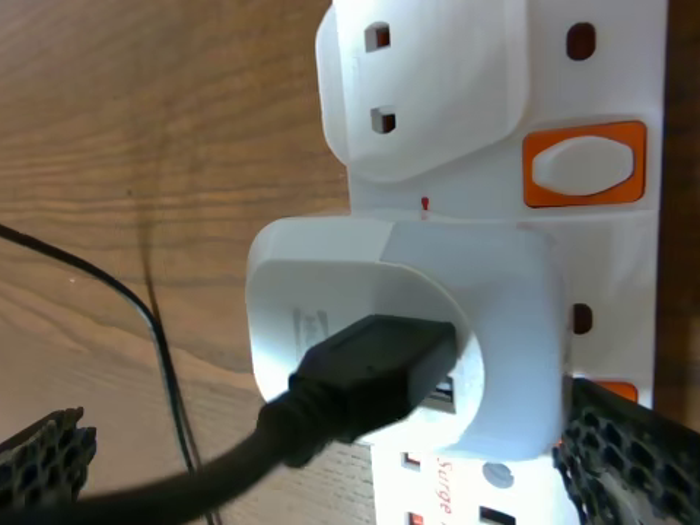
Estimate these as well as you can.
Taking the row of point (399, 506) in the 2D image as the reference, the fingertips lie above it.
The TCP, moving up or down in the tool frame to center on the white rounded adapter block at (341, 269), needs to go 1.3 inches up.
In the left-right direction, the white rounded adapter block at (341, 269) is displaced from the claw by 0.3 inches right.
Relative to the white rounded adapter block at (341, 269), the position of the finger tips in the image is lower.
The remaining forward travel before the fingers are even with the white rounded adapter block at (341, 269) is 0.4 inches.
